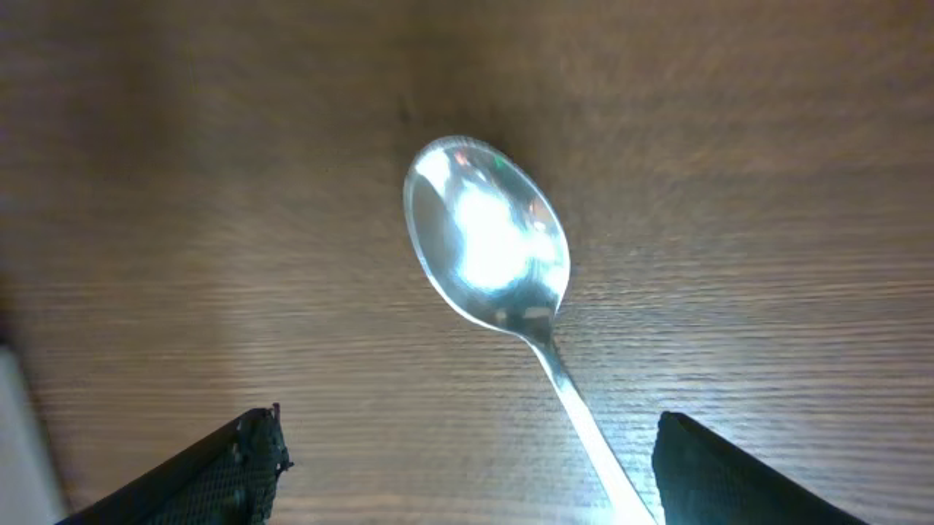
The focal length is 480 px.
Q: What lateral correction lines the TCP up with the spoon (cm)?
A: 0.6 to the right
Q: Compute the distance along the gripper's forward axis from the finger tips to the spoon. (Unit: cm) Leave out the unit.
A: 6.1
Q: In the wrist camera, up or down from the end effector centerline, how far is the spoon (cm)?
A: 2.4 up
